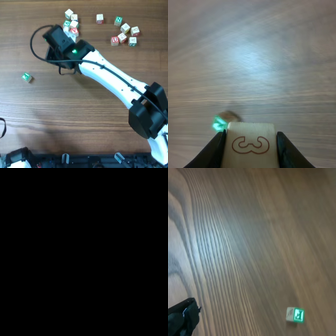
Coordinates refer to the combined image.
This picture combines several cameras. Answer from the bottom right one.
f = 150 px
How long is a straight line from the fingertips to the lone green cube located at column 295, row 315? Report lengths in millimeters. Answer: approximately 273 mm
